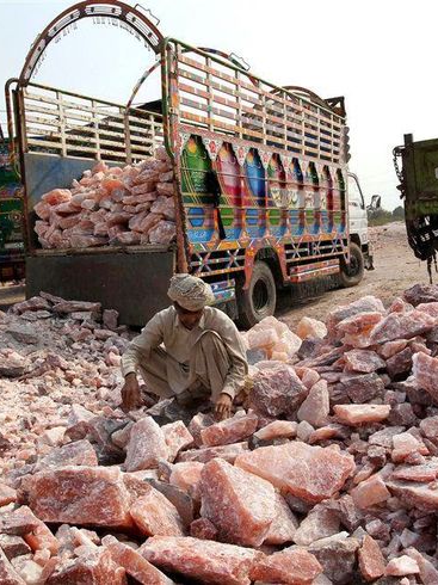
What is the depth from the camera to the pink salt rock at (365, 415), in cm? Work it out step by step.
Edge pixels: (334, 415), (389, 414)
Actual size parallel to the image plane ≈ 26.3 cm
Apparent size = √((389 - 334)² + (415 - 414)²) = 55 px
Focal length ≈ 600 px
Depth = focal length × actual size / apparent size = 600 × 26.3 / 55 = 286.9 cm
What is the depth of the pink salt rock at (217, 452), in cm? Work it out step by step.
Edge pixels: (177, 459), (247, 451)
Actual size parallel to the image plane ≈ 32.5 cm
Apparent size = √((247 - 177)² + (459 - 451)²) = 70 px
Depth = focal length × actual size / apparent size = 600 × 32.5 / 70 = 278.6 cm
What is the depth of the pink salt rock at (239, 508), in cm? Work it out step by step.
Edge pixels: (199, 481), (277, 519)
Actual size parallel to the image plane ≈ 31.6 cm
Apparent size = √((277 - 199)² + (519 - 481)²) = 87 px
Depth = focal length × actual size / apparent size = 600 × 31.6 / 87 = 217.9 cm
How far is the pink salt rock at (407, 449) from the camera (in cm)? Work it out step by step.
Edge pixels: (390, 451), (429, 451)
Actual size parallel to the image plane ≈ 16.1 cm
Apparent size = 429 - 390 = 39 px
Depth = focal length × actual size / apparent size = 600 × 16.1 / 39 = 247.7 cm
